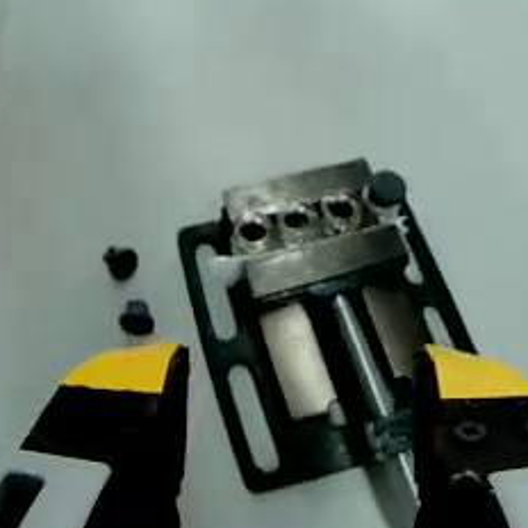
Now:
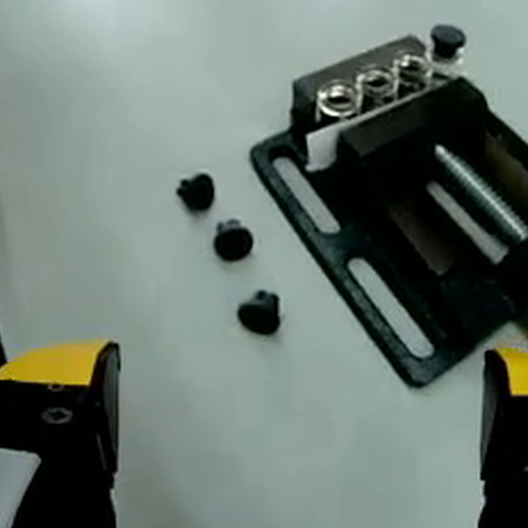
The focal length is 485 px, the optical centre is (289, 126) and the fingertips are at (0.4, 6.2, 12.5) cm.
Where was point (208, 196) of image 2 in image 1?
[129, 270]
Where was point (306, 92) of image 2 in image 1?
[233, 205]
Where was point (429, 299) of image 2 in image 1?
[282, 426]
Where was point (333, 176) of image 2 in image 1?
[236, 292]
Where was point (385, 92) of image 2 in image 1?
[303, 230]
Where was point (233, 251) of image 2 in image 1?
[134, 330]
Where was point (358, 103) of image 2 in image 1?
[272, 238]
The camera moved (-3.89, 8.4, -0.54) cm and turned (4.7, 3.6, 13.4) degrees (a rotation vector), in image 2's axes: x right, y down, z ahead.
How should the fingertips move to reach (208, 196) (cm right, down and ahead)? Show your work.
In image 1: (129, 270)
Lens distortion: too large to triangulate
Depth ≈ 24.1 cm
Right of the camera = (x − centre x) × depth ÷ focal length = (208 − 289) × 24.1 ÷ 485 = -4.0 cm
Down from the camera = (y − centre y) × depth ÷ focal length = (196 − 126) × 24.1 ÷ 485 = 3.5 cm
From the fingertips = (right, down, depth) − fingertips = (-4.0, 3.5, 24.1) − (0.4, 6.2, 12.5) = (-4.4, -2.7, 11.6) cm
Between the fingers? no
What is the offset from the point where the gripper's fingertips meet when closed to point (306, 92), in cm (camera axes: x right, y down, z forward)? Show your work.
In image 1: (233, 205)
Lens distortion: small
With the camera's turn undone = (233, 205) rotated by (-4.7, -3.6, -13.4) degrees = (226, 262)
Disparity in y = 262 − 92 = 170 px
Pixels from centre = 262 − 126 = 136 px
Depth = (focal length × move down − pixels from centre × move ahead) ÷ disparity = (485 × 8.4 − 136 × (-0.54)) ÷ 170 = (4074 − (-73.44)) ÷ 170 = 4147.44 ÷ 170 = 24.4 cm
Right of the camera = (x − centre x) × depth ÷ focal length = (306 − 289) × 24.4 ÷ 485 = 0.9 cm
Down from the camera = (y − centre y) × depth ÷ focal length = (92 − 126) × 24.4 ÷ 485 = -1.7 cm
From the fingertips = (right, down, depth) − fingertips = (0.9, -1.7, 24.4) − (0.4, 6.2, 12.5) = (0.5, -7.9, 11.9) cm
Between the fingers? no
